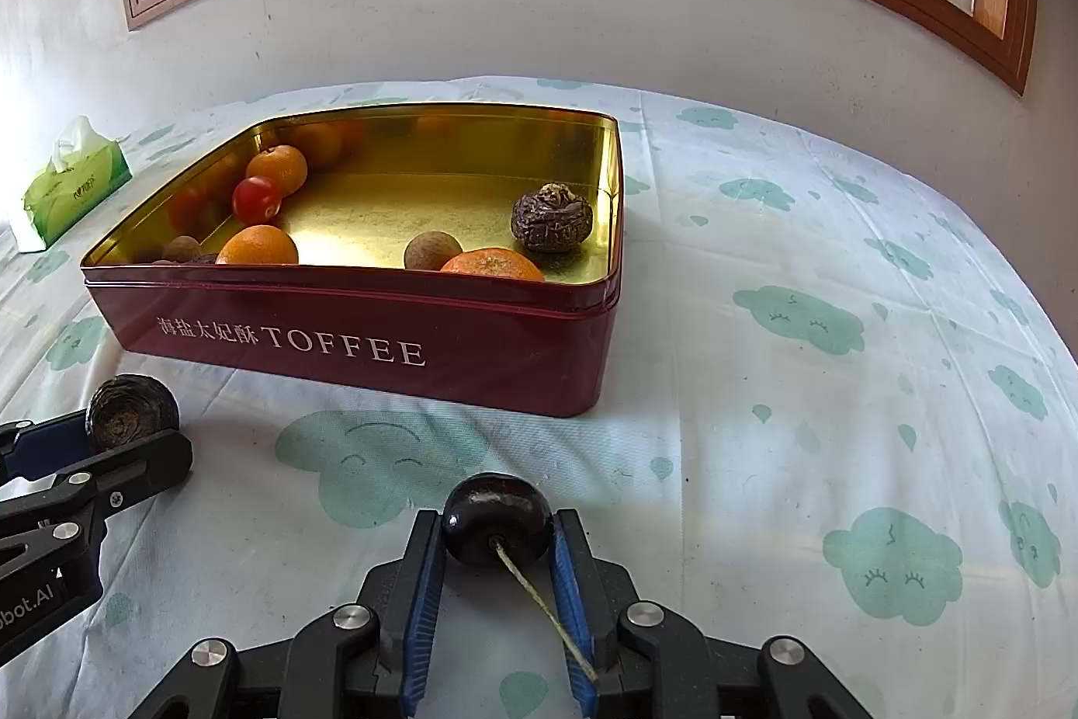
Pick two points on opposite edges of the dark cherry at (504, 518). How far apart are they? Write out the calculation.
Physical span ~ 2.7 cm
Edge pixels: (441, 525), (551, 513)
Span in pixels = sqrt((551 - 441)**2 + (525 - 513)**2) = 111 px
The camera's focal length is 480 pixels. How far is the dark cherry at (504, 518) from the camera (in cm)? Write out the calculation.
Depth = focal length * physical span / span in pixels = 480 * 2.7 / 111 = 11.7 cm
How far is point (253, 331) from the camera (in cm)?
15.3
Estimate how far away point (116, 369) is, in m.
0.177
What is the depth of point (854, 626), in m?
0.103
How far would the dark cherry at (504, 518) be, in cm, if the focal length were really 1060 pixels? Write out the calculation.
Depth = focal length * physical span / span in pixels = 1060 * 2.7 / 111 = 25.8 cm
